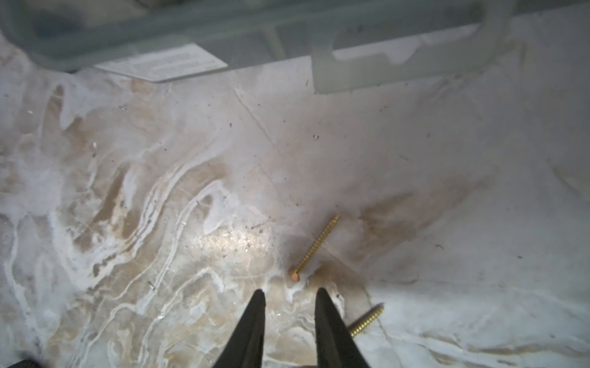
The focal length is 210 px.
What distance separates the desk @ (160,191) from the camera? In camera coordinates, the desk @ (160,191) has a depth of 11.3 cm.
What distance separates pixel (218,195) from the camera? In camera coordinates, pixel (218,195) has a depth of 10.9 cm.
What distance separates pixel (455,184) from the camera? In camera coordinates, pixel (455,184) has a depth of 9.2 cm.
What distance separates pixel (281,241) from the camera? In camera coordinates, pixel (281,241) has a depth of 10.9 cm.
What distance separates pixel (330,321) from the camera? In camera coordinates, pixel (330,321) has a depth of 7.3 cm.
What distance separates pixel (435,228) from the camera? In camera coordinates, pixel (435,228) has a depth of 9.7 cm.
